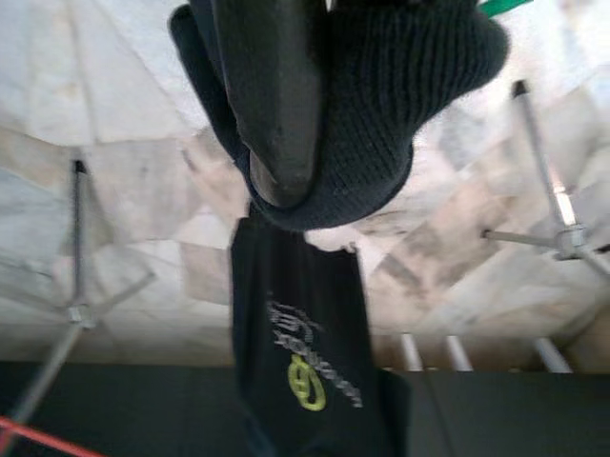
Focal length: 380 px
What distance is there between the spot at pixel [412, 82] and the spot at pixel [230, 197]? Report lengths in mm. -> 979 mm
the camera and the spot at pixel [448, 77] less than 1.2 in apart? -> no
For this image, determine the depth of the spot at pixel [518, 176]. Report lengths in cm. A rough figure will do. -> 102 cm
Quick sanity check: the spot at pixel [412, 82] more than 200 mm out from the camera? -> no
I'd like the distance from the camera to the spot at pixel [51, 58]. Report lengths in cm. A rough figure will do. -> 79 cm
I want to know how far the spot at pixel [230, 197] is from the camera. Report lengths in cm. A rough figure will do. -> 103 cm
